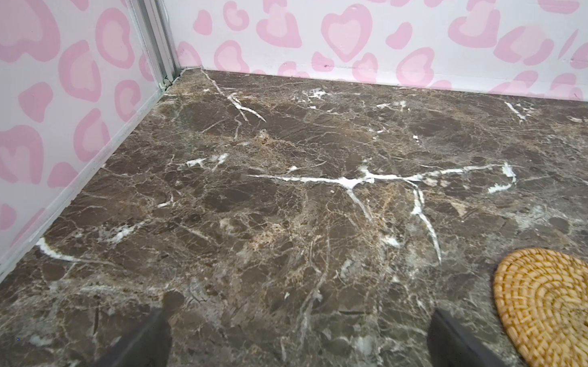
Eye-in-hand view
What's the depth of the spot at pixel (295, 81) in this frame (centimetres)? 40.2
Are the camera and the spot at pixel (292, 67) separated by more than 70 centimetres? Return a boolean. false
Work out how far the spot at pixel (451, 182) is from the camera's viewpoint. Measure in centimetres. 27.1
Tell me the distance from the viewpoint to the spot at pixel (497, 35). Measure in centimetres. 36.8
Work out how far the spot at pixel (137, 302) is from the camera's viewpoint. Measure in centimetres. 19.6
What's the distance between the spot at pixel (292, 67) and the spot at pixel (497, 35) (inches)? 11.7
